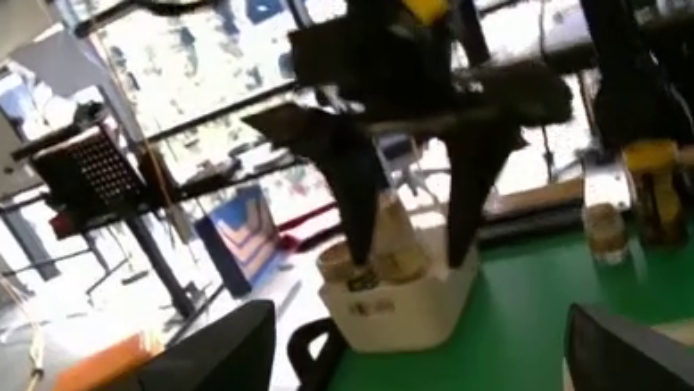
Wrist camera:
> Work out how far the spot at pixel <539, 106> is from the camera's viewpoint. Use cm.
It's roughly 27 cm from the lens.
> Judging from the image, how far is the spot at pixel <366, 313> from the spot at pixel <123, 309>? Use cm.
roughly 340 cm
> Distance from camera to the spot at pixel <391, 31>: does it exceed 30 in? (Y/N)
N
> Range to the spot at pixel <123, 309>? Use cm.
Its depth is about 363 cm.
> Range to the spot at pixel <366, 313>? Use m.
Approximately 0.60 m.
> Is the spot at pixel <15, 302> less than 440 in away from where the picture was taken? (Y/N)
Y
